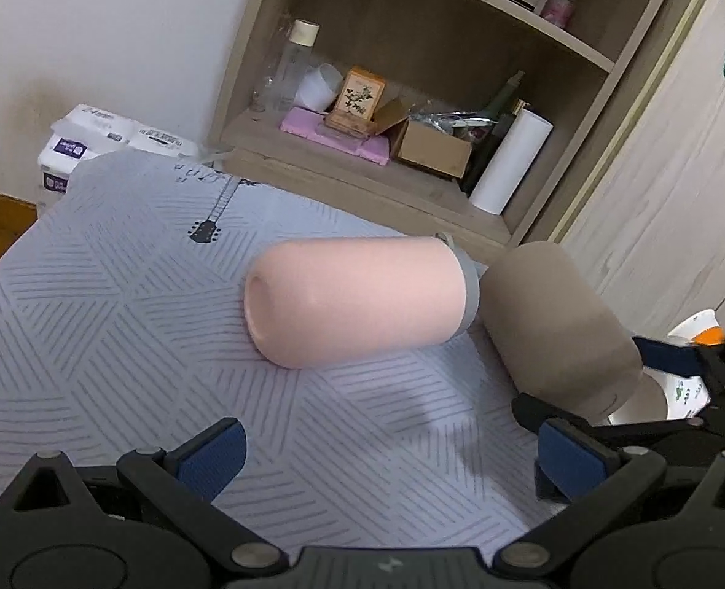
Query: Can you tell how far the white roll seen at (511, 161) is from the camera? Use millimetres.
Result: 685mm
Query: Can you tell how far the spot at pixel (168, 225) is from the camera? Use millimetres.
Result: 274mm
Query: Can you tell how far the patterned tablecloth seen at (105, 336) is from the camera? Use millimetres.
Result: 196mm
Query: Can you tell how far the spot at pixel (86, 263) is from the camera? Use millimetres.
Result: 225mm
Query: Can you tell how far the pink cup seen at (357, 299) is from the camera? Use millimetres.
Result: 211mm
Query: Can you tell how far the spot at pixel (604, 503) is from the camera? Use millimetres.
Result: 67mm
